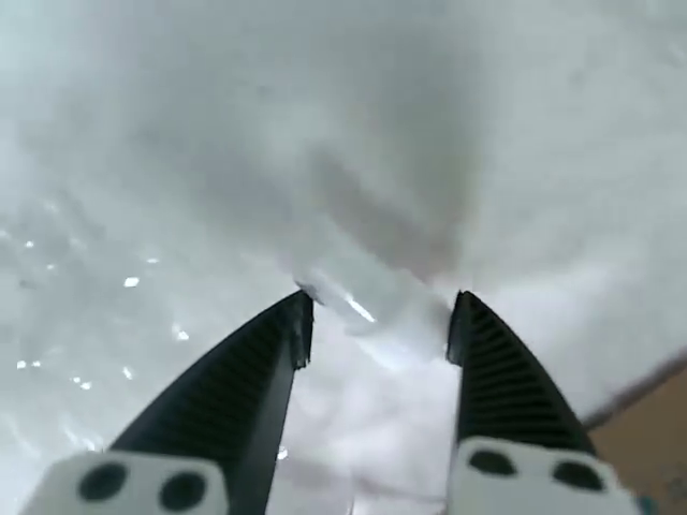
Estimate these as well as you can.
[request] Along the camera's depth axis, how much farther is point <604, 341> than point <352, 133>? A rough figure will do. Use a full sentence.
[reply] Behind point <352, 133>, at a greater camera distance, sits point <604, 341>, by 2 cm.
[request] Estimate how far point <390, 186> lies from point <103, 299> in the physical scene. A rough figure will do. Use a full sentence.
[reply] A straight line from point <103, 299> to point <390, 186> would be 9 cm long.
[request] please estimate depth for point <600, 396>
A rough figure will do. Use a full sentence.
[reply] In this image, the depth of point <600, 396> is roughly 15 cm.
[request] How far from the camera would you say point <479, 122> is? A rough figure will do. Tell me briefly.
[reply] Point <479, 122> lies at roughly 11 cm from the camera.
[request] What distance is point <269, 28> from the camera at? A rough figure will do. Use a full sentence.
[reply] From where the picture was taken, point <269, 28> is about 11 cm away.
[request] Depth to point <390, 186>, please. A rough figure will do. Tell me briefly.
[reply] Point <390, 186> has a depth from the camera of 12 cm.
